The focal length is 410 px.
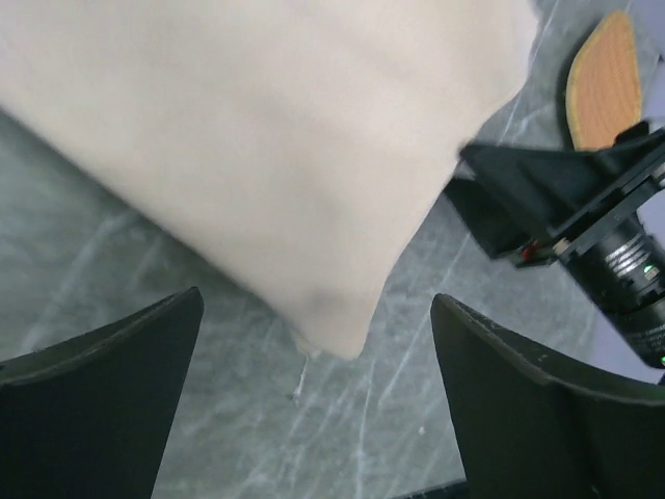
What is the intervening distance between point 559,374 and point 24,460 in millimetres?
96

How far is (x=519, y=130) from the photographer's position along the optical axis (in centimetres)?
46.5

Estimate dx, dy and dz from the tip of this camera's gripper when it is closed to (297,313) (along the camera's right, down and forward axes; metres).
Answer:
(-0.014, 0.018, 0.091)

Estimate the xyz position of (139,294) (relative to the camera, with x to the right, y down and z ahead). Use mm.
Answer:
(-115, 26, 244)

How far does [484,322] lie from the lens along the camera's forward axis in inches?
4.42

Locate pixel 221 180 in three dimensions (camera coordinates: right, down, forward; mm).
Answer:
(-57, -37, 212)

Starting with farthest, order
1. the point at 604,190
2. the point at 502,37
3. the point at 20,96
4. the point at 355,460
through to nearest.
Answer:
1. the point at 355,460
2. the point at 502,37
3. the point at 604,190
4. the point at 20,96

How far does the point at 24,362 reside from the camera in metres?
0.081

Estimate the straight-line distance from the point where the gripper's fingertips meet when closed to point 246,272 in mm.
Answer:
88

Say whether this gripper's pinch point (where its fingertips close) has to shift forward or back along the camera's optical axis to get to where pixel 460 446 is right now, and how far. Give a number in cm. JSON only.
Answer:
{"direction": "back", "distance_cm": 3.2}

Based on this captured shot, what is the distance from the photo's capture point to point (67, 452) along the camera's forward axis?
76 millimetres

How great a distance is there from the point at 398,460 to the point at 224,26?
0.410m

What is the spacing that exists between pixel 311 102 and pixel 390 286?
0.200 metres

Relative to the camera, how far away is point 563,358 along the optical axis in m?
0.087

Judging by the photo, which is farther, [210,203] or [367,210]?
[367,210]

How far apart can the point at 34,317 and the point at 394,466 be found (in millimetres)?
351

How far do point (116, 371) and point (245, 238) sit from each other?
133 mm

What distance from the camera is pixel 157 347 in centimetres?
11.4

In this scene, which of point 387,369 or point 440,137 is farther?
point 387,369

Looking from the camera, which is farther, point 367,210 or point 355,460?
point 355,460

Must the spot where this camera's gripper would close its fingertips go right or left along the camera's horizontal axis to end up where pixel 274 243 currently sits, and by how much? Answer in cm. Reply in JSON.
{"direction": "left", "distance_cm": 2.5}

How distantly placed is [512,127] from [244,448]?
423mm

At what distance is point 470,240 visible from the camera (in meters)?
0.436

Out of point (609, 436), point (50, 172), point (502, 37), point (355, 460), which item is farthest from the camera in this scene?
point (355, 460)

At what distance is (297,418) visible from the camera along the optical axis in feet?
1.084

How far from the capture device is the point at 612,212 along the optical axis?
0.244 metres

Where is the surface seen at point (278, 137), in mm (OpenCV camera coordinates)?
(-28, -62, 219)
